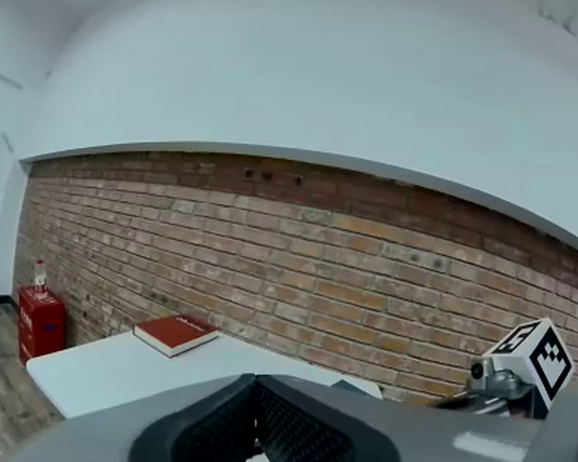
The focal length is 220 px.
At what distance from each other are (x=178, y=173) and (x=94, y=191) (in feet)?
2.097

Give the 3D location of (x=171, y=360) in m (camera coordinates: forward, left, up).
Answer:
(0.469, 0.304, -0.338)

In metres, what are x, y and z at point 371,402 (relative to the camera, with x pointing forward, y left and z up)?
(0.062, -0.031, -0.057)

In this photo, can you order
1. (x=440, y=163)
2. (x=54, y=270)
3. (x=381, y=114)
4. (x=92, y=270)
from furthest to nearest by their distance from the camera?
(x=54, y=270)
(x=92, y=270)
(x=381, y=114)
(x=440, y=163)

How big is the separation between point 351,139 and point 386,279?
0.450m

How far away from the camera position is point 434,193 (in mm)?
745

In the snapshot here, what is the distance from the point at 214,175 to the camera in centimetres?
88.6

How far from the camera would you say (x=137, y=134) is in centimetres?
83.0

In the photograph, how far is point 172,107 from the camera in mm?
817

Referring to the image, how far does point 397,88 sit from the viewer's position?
68.3cm

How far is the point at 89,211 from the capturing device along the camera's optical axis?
1000 millimetres

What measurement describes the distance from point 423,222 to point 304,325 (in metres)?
0.535

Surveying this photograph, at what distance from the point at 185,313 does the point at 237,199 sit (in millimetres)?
508

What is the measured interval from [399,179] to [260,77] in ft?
1.978

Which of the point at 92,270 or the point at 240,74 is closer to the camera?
the point at 240,74

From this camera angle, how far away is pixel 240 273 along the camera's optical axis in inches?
31.27

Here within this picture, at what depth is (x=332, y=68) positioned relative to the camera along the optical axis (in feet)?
2.391

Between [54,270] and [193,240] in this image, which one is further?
[54,270]

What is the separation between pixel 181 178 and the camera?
35.91 inches

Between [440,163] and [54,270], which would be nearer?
[440,163]

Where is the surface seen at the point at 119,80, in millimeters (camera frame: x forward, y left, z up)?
(942, 889, 894)

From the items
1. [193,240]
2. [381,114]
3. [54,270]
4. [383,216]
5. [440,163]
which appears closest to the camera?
[440,163]

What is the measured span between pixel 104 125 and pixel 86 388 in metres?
1.224
